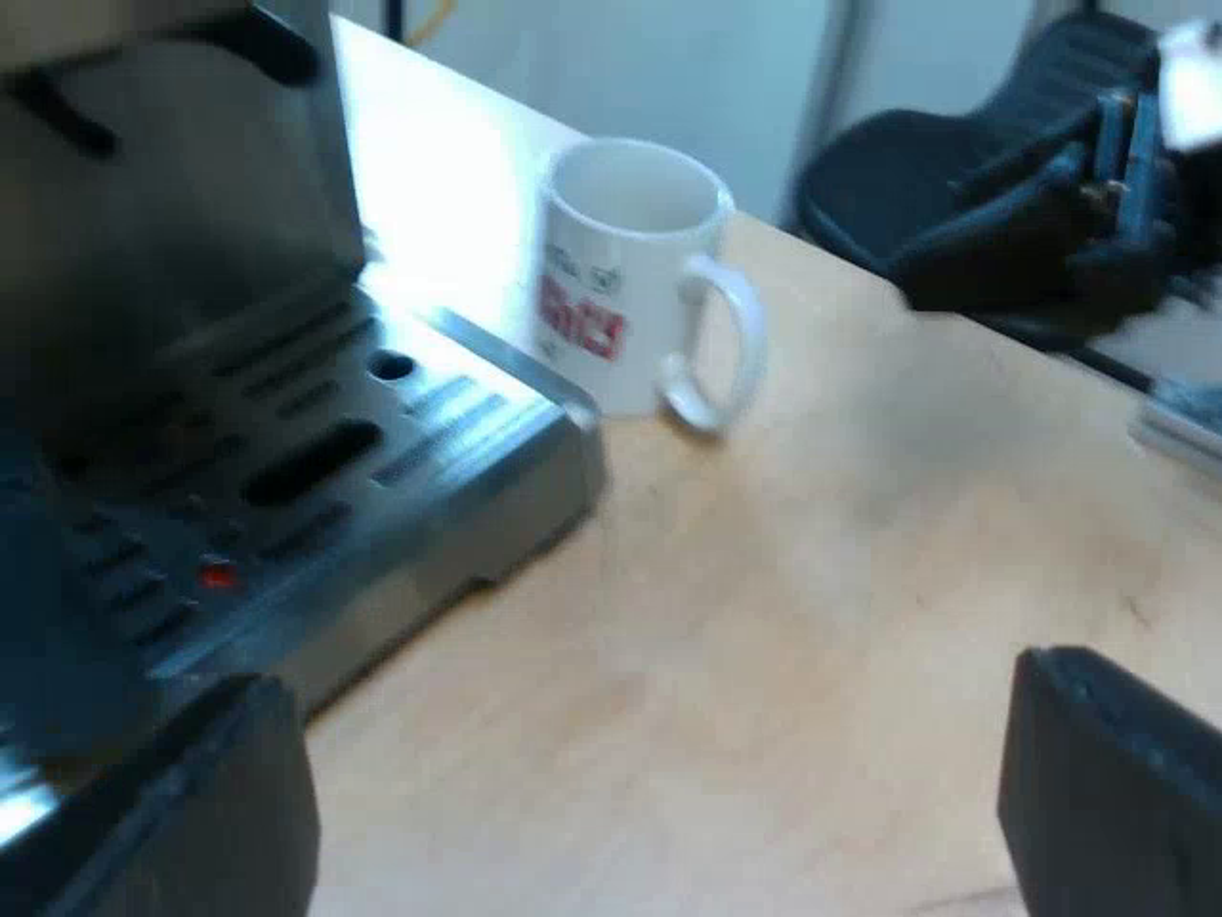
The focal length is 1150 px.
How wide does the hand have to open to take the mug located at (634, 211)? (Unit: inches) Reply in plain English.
My estimate is 3.6 in.

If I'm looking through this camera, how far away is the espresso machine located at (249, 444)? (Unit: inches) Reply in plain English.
Around 15.5 in.

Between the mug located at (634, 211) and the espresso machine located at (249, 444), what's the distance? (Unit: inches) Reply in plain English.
I get 8.8 in.

